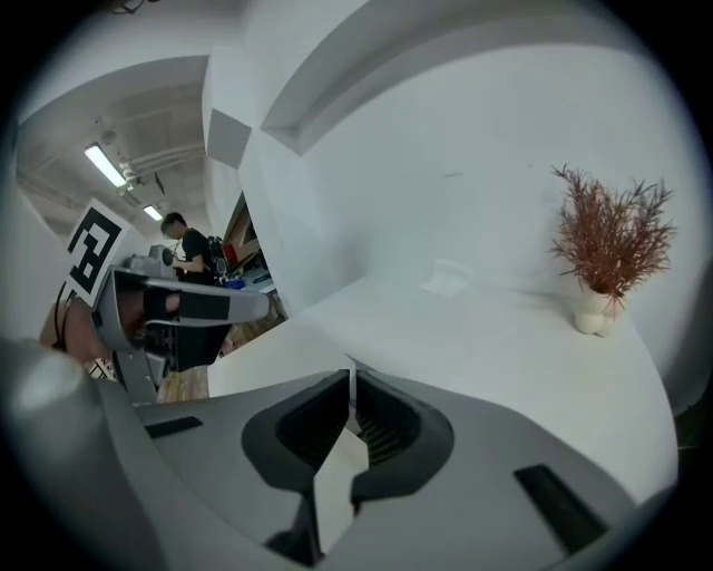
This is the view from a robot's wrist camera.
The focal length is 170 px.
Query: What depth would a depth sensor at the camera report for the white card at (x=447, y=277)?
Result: ~17.1 inches
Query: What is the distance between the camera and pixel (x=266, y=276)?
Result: ~47.6 inches
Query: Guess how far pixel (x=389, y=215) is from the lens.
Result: ~19.2 inches
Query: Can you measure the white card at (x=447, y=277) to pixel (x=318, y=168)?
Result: ~24.9 inches
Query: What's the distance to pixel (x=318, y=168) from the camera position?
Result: ~23.6 inches
